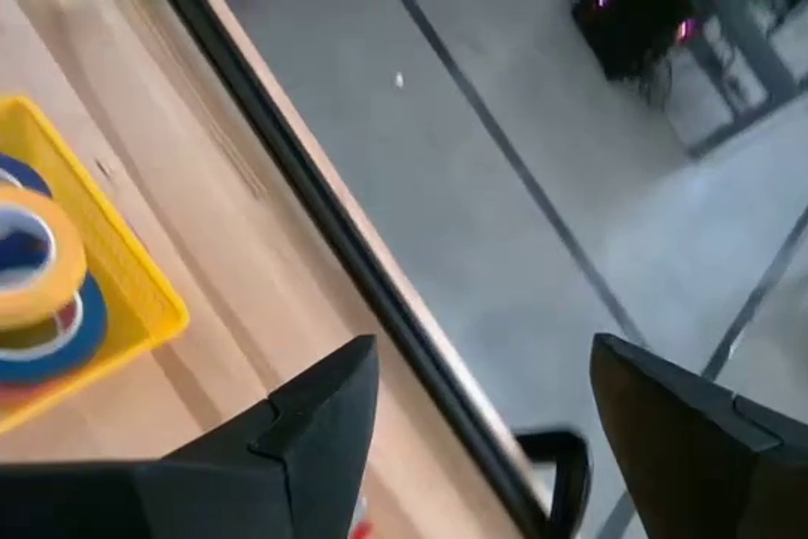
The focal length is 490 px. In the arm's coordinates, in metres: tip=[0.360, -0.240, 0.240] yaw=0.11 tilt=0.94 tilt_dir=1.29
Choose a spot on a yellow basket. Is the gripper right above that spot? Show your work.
Yellow basket: pixel (6, 126)
Where the gripper would land: (279, 462)
Error right in the image ≈ -0.176 m
Error up in the image ≈ 0.153 m
Image right, in the arm's axes = (cos(yaw), sin(yaw)) = (cos(0.11), sin(0.11)) = (0.994, 0.110)
Image up, in the arm's axes = (-sin(yaw), cos(yaw)) = (-0.110, 0.994)
Move = error right · image right + error up · image up = -0.176 · (0.994, 0.110) + 0.153 · (-0.110, 0.994) = (-0.192, 0.133) m
New position = tip + move = (0.360, -0.240) + (-0.192, 0.133) = (0.168, -0.107) m
Distance to move = √((-0.192)² + 0.133²) = 0.234 m
Lined up (within 0.02 m)? 0.234 ≥ 0.02, so no
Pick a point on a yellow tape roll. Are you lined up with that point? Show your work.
Yellow tape roll: pixel (15, 304)
Where the gripper would land: (279, 462)
Error right in the image ≈ -0.133 m
Error up in the image ≈ 0.049 m
Image right, in the arm's axes = (cos(yaw), sin(yaw)) = (cos(0.11), sin(0.11)) = (0.994, 0.110)
Image up, in the arm's axes = (-sin(yaw), cos(yaw)) = (-0.110, 0.994)
Move = error right · image right + error up · image up = -0.133 · (0.994, 0.110) + 0.049 · (-0.110, 0.994) = (-0.138, 0.034) m
New position = tip + move = (0.360, -0.240) + (-0.138, 0.034) = (0.222, -0.206) m
Distance to move = √((-0.138)² + 0.034²) = 0.142 m
Lined up (within 0.02 m)? 0.142 ≥ 0.02, so no
